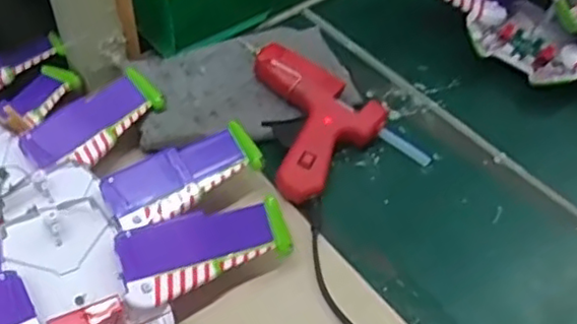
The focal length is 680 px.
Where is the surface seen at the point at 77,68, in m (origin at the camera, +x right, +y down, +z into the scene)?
(-0.186, -0.083, 0.589)

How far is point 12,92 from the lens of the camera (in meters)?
0.573

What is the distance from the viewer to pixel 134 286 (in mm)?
422

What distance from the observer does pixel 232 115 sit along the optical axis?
1.874ft

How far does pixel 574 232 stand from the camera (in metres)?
0.521

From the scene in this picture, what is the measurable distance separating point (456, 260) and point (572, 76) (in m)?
0.208

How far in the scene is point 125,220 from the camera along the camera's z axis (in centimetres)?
46.3

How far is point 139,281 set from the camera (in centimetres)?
42.3

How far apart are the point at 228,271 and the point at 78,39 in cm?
24.9

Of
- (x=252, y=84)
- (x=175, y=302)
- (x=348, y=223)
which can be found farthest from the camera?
(x=252, y=84)

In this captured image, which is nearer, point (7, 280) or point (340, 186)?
point (7, 280)

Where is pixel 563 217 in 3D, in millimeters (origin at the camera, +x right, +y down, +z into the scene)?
(197, 43, 528)

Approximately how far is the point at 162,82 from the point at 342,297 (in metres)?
0.237

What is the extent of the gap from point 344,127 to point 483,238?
0.436 ft

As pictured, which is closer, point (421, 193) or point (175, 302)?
point (175, 302)

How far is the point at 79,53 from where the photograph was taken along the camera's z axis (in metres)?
0.578

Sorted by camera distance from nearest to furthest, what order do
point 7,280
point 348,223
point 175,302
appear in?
point 7,280
point 175,302
point 348,223

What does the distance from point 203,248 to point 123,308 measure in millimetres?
67

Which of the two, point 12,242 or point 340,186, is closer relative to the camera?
point 12,242

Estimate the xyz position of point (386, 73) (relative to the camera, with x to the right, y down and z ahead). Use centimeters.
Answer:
(8.4, -7.7, 63.6)

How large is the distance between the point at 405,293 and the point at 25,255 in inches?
10.15

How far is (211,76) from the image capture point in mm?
594

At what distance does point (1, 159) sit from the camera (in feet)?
1.592
